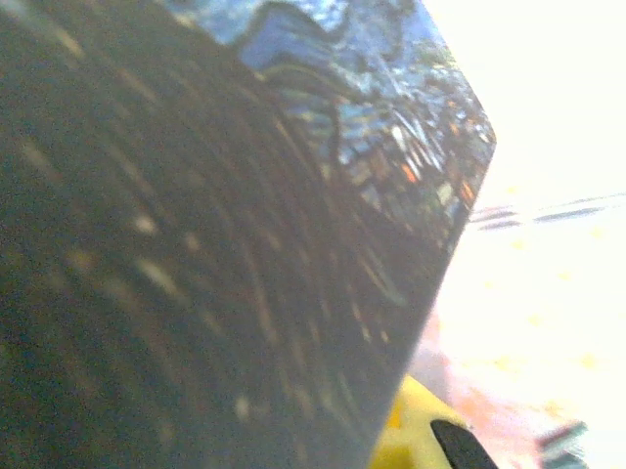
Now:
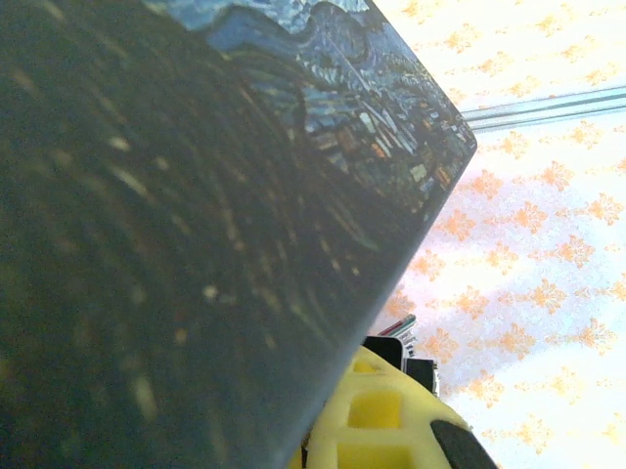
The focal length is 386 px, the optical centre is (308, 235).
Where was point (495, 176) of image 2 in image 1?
out of view
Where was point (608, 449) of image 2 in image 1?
out of view
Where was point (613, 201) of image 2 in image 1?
out of view
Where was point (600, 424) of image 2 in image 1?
out of view
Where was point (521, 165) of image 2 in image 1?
out of view
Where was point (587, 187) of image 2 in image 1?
out of view
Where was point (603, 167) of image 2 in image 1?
out of view
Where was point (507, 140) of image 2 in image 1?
out of view
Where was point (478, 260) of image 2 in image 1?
out of view
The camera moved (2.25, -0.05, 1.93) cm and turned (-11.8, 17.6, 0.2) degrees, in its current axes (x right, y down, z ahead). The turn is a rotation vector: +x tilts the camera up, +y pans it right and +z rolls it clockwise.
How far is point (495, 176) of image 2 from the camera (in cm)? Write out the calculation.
In image 1: out of view, so can't triangulate
Depth by eye ~ 71.7 cm
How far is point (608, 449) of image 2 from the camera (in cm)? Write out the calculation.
In image 1: out of view, so can't triangulate
Depth by eye ~ 57.8 cm
